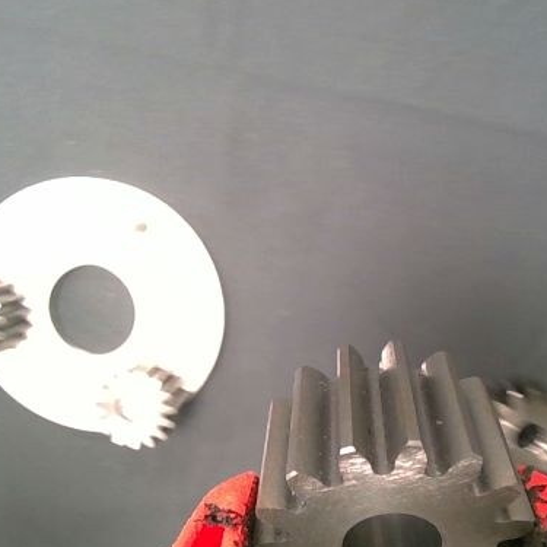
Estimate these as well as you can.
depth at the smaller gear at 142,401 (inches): 11
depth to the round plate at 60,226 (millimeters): 285
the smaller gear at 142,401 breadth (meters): 0.04
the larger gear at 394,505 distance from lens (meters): 0.08
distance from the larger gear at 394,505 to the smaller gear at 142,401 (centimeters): 24
